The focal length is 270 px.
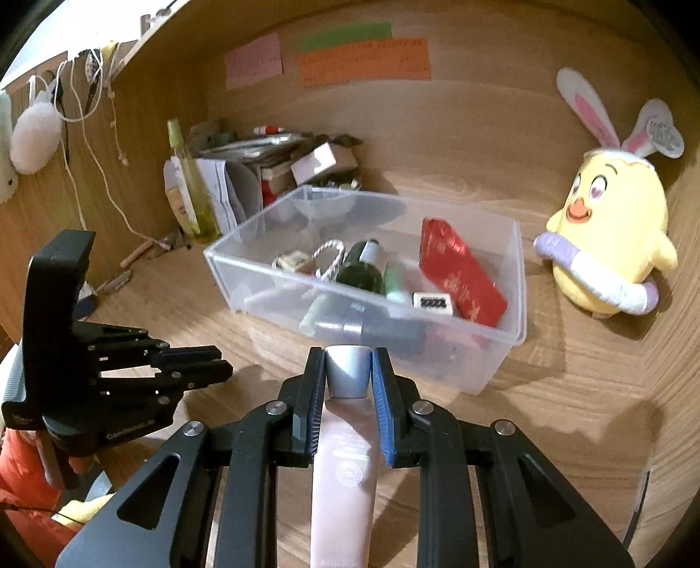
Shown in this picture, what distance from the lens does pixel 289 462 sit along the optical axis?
0.204 ft

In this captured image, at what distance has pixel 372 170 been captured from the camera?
0.391 m

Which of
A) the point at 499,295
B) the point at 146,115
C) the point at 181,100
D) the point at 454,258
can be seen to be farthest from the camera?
the point at 181,100

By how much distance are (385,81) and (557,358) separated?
1.283 feet

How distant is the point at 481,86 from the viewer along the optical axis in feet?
0.768

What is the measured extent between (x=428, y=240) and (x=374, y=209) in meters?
0.079

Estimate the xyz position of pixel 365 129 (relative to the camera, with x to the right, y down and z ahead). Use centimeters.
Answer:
(3.1, -24.1, 35.2)

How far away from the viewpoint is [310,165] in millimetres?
350

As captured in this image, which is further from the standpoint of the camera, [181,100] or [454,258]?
[181,100]

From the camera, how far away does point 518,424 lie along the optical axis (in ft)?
0.490

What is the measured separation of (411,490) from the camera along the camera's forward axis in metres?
0.131

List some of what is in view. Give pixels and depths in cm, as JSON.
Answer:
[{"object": "pink tube", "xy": [345, 463], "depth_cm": 9.1}]

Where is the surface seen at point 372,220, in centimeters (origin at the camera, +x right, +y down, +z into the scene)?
(3.2, -8.1, 30.7)

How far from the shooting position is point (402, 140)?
1.112 ft

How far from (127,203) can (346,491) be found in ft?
1.812

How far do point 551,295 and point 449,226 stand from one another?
0.485ft

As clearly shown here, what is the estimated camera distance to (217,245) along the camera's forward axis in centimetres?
23.1

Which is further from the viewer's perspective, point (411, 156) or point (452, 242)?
point (411, 156)
